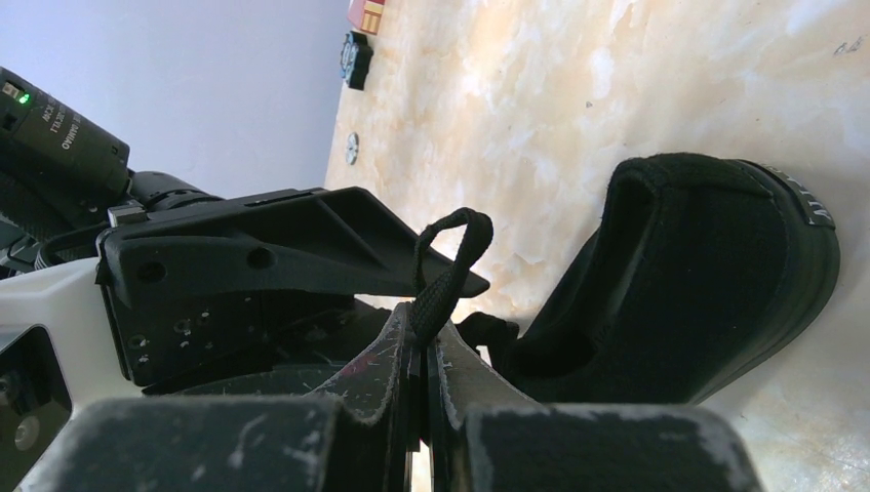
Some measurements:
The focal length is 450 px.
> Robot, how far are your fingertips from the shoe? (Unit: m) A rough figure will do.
Roughly 0.08 meters
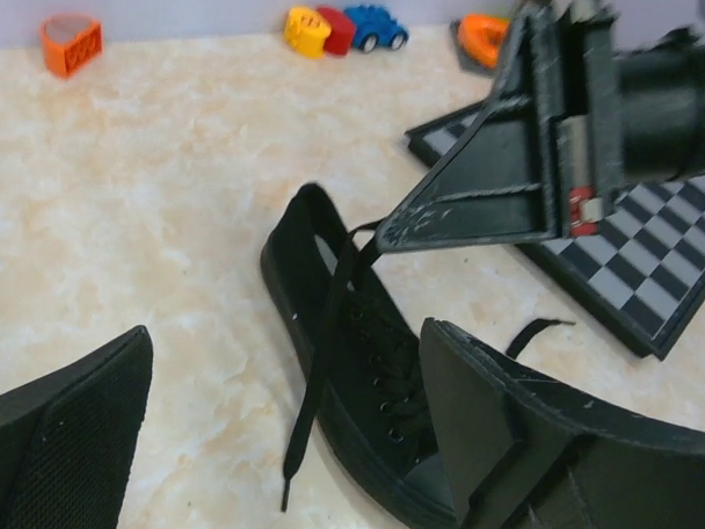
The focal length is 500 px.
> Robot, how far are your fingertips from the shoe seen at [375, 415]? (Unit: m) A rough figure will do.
Roughly 0.19 meters
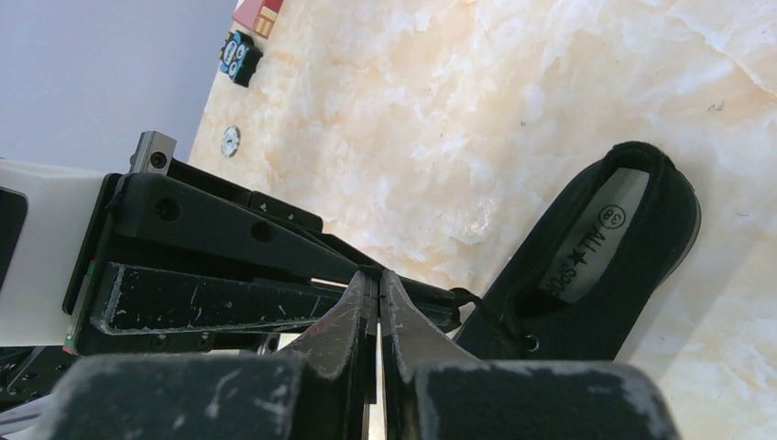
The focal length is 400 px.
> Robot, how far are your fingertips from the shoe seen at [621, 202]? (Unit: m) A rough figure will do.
Roughly 0.14 meters
